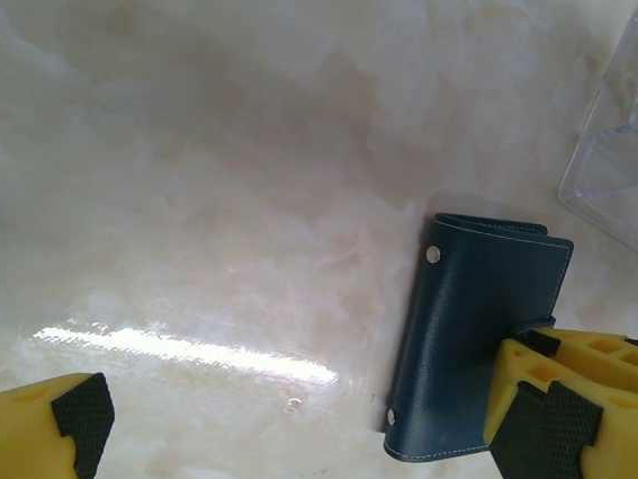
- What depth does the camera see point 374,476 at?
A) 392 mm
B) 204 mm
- B
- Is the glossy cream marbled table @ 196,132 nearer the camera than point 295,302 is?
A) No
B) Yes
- B
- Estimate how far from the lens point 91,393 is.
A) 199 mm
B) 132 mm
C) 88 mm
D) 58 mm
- C
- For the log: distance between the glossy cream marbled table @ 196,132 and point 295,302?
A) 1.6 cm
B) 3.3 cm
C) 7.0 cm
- C
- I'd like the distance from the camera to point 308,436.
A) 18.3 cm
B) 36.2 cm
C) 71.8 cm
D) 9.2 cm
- A
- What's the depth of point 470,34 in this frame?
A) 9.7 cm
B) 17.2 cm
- B
